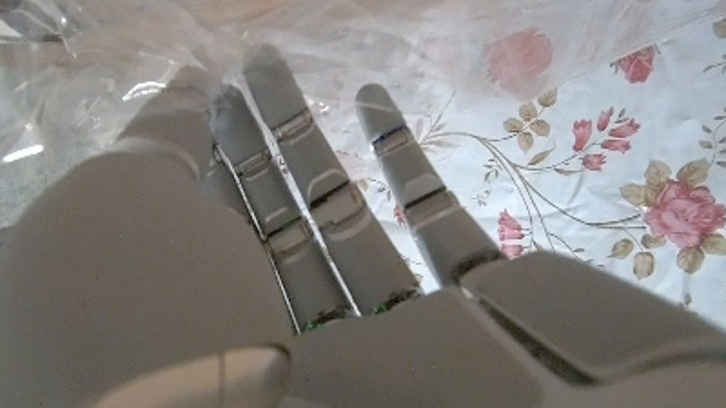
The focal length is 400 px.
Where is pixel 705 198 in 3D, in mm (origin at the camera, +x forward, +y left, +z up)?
(473, -316, 3)

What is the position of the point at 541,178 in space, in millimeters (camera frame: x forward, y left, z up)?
(533, -199, 26)

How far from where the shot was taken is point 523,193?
0.545 m

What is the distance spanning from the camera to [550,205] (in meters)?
0.533

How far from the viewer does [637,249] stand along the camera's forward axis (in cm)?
50.1

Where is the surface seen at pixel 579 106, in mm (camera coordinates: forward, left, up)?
(509, -226, 97)

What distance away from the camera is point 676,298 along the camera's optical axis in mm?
493

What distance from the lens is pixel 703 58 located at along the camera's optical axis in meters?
0.463

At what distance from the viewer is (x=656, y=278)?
0.498 m

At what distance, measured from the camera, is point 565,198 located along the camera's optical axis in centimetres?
52.6

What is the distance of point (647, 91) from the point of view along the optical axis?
0.484m

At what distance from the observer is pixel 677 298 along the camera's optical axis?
49.2 cm
